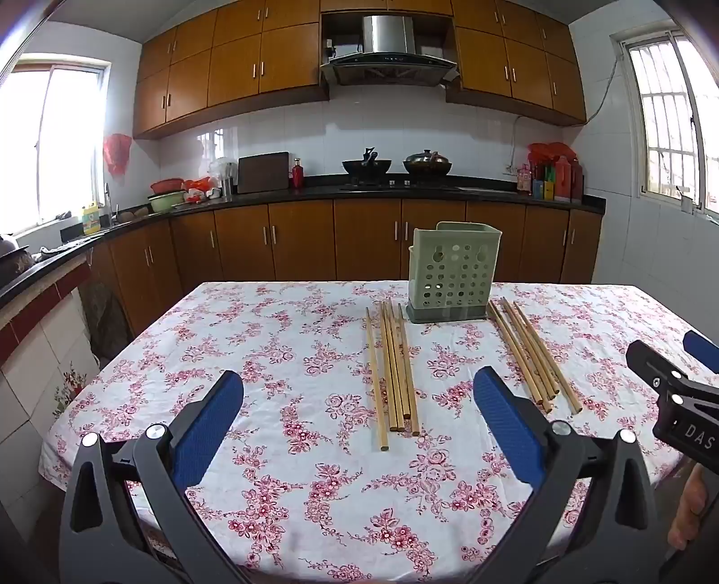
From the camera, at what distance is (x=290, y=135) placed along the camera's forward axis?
182.0 cm

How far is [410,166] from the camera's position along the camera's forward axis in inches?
63.35

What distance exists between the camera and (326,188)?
1672 millimetres

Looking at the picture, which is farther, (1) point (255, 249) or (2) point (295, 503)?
(1) point (255, 249)

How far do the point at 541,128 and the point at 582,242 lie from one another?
41.20 inches

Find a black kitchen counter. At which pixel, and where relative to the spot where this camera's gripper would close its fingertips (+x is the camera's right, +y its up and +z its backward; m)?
[314, 191], offset (-0.261, 0.628, -1.418)

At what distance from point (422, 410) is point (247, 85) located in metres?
2.003

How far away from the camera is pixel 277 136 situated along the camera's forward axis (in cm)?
182.2

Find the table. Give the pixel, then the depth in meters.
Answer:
[287,342], 0.370 meters

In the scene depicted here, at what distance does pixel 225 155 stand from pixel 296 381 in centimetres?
223.7

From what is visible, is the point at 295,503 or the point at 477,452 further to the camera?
the point at 477,452

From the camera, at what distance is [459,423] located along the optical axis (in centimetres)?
23.1

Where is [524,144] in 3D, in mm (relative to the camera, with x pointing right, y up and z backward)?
(1351, 1203, -1734)

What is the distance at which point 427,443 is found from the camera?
21.4 centimetres

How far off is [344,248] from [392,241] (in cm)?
27.5

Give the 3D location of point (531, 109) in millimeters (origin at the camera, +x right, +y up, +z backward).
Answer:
(1301, 1371, -1440)

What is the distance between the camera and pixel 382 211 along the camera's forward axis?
148.6 centimetres

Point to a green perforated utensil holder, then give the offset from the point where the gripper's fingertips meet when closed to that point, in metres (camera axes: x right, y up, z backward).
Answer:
(453,272), offset (0.136, 0.063, -0.252)

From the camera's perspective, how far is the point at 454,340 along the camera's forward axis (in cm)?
36.4

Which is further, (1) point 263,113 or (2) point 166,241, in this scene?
(1) point 263,113
